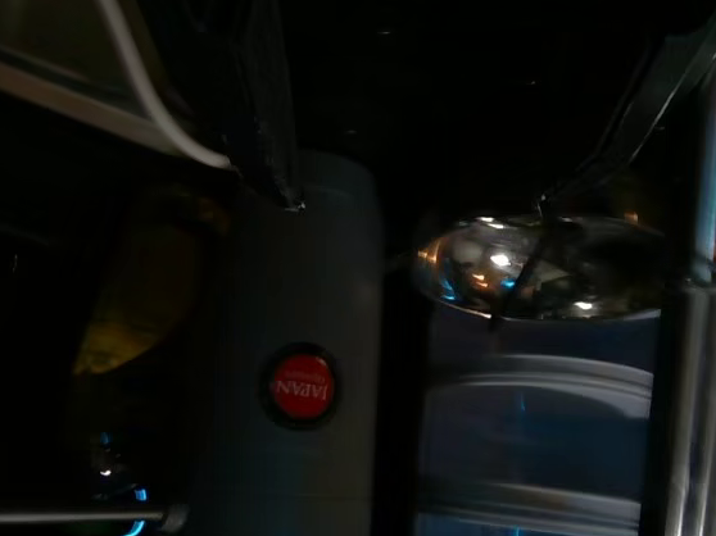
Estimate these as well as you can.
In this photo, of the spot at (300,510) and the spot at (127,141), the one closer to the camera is the spot at (300,510).
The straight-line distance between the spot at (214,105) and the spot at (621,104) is 60mm.
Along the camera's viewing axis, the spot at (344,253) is 316mm out.
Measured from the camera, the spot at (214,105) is 75mm away.
